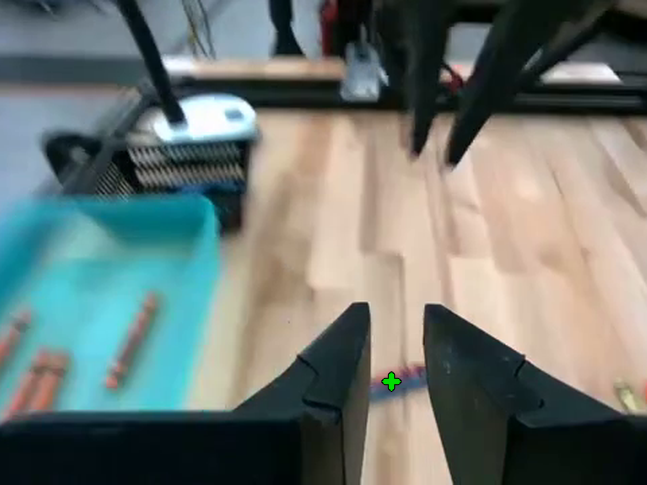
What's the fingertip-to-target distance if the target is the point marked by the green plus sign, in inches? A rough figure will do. 9 inches in a straight line.
